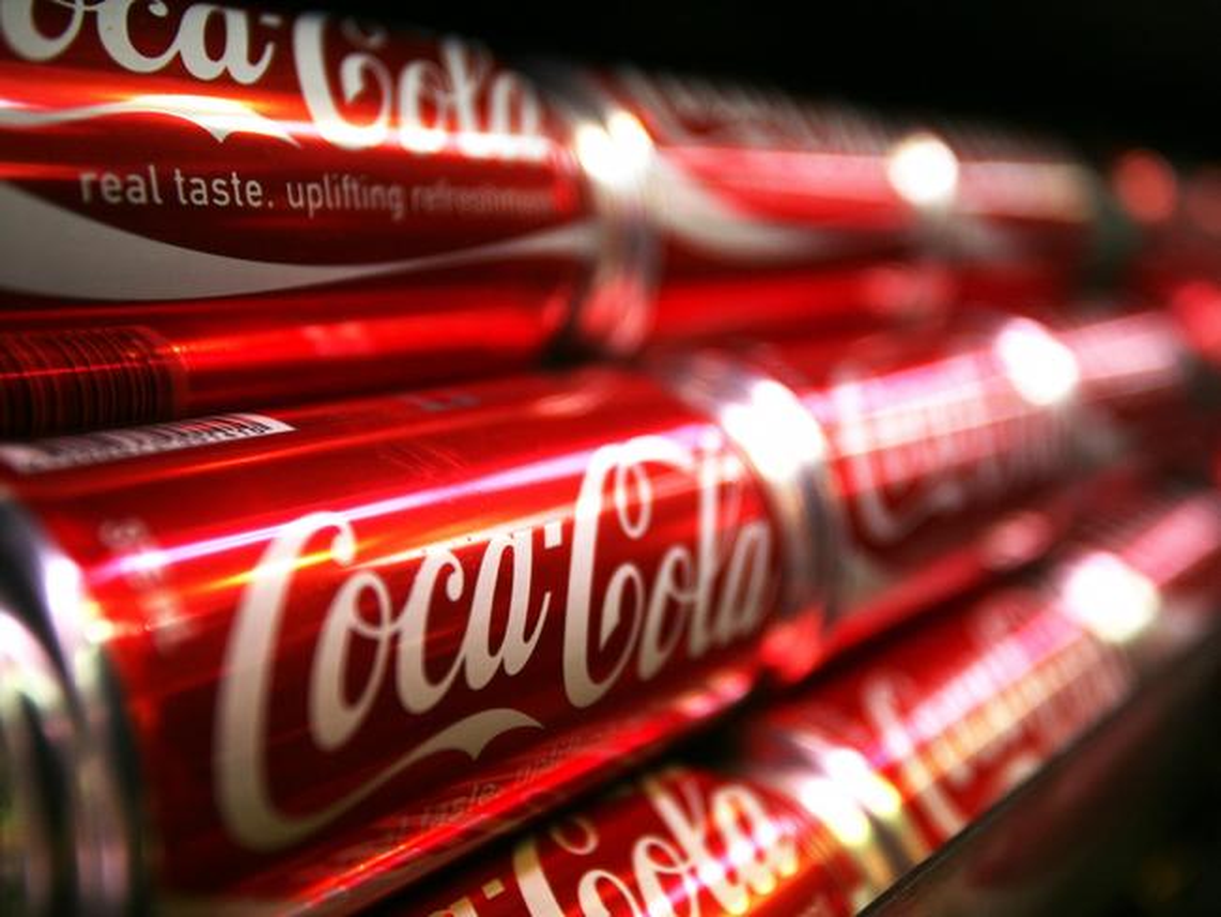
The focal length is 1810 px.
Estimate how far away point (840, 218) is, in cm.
35.6
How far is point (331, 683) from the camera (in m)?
0.225
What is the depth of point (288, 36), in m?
0.259
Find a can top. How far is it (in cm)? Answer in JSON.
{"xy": [786, 489], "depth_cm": 29.5}
